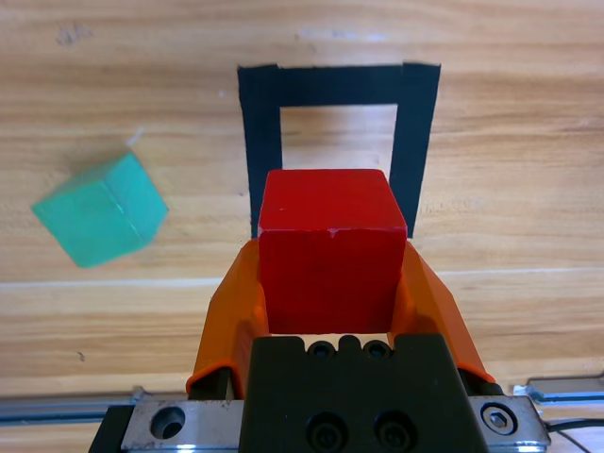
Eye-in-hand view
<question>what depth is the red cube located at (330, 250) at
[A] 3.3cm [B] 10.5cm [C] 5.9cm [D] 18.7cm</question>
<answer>B</answer>
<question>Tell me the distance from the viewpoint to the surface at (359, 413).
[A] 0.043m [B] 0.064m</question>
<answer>B</answer>
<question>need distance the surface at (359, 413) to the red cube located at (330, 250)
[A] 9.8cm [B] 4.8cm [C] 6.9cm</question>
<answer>B</answer>
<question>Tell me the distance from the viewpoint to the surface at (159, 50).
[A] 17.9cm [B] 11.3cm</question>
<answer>A</answer>
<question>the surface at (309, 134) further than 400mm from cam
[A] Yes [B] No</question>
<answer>B</answer>
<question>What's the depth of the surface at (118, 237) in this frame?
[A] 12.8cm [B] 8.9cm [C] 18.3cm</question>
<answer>C</answer>
